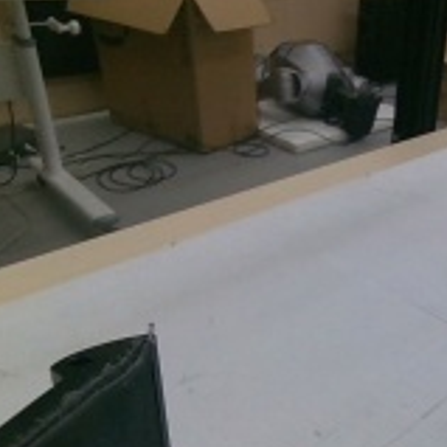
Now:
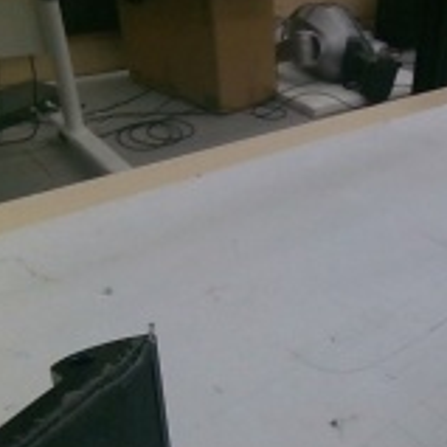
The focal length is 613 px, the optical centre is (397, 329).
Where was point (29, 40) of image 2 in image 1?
[6, 86]
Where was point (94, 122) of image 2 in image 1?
[73, 164]
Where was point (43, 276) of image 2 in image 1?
[1, 371]
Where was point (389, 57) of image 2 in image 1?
[370, 92]
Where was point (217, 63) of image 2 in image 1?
[198, 102]
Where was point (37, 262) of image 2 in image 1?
out of view
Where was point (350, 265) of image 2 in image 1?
[334, 343]
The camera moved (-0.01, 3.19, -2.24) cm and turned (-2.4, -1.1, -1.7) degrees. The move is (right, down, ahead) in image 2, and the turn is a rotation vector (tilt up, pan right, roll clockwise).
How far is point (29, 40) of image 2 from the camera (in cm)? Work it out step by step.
In image 1: (6, 86)
Lens distortion: small
Without the rotation = (6, 86) rotated by (2.4, 1.1, 1.7) degrees = (23, 47)
Shift in y = 47 - 40 = 7 px, too small to triangulate
Estimated depth ~ 171.5 cm
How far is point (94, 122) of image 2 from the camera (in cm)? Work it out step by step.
In image 1: (73, 164)
Lens distortion: small
Without the rotation = (73, 164) rotated by (2.4, 1.1, 1.7) degrees = (89, 128)
Shift in y = 128 - 122 = 6 px, too small to triangulate
Estimated depth ~ 208.9 cm
